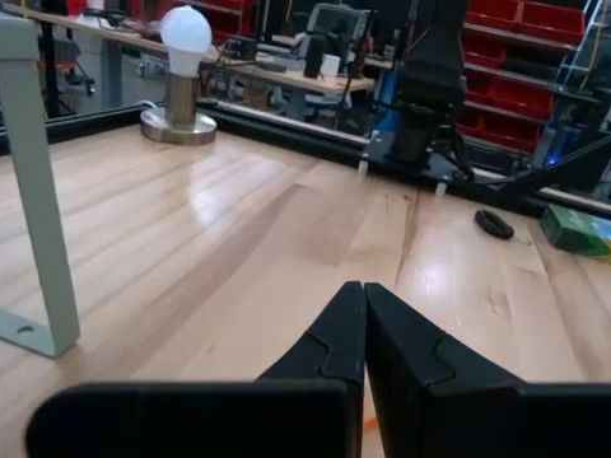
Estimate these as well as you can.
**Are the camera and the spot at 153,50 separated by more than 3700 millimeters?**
nope

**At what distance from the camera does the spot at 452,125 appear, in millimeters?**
533 millimeters

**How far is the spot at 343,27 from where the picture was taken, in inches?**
91 inches

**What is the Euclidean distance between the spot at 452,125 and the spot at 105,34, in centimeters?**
196 centimeters

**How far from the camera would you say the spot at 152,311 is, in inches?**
10 inches

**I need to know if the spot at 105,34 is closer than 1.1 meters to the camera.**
nope

